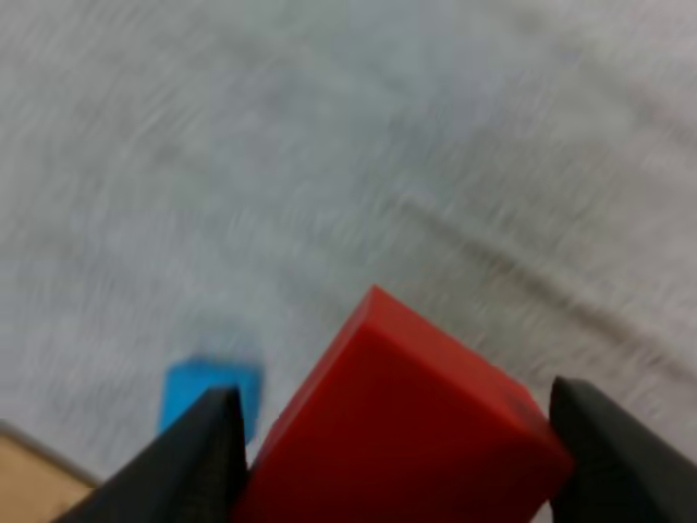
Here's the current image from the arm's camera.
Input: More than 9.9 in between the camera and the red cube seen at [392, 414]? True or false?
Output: False
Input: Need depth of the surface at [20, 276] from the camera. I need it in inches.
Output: About 15 in
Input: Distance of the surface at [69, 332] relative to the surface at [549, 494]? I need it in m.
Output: About 0.32 m
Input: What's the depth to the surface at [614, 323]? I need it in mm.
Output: About 357 mm
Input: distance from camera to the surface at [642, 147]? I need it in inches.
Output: About 14 in
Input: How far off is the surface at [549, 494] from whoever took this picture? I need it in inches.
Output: About 4 in
